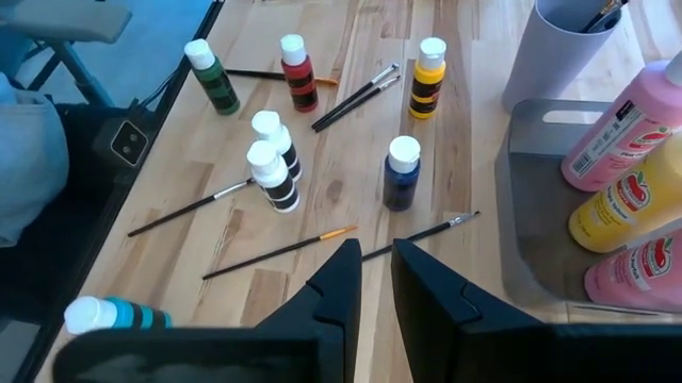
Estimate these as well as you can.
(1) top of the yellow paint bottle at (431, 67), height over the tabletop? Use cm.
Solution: 9.7 cm.
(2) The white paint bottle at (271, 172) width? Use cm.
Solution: 3.1 cm.
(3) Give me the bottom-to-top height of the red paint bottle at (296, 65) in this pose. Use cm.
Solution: 9.7 cm.
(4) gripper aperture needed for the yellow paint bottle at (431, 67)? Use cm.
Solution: 3.0 cm.
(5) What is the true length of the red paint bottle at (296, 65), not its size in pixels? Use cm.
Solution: 9.6 cm.
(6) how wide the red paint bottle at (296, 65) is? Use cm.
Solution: 3.2 cm.
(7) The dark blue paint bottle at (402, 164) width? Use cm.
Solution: 3.0 cm.
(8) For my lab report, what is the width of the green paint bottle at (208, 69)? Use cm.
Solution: 3.0 cm.
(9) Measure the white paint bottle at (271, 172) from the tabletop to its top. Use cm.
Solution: 9.7 cm.
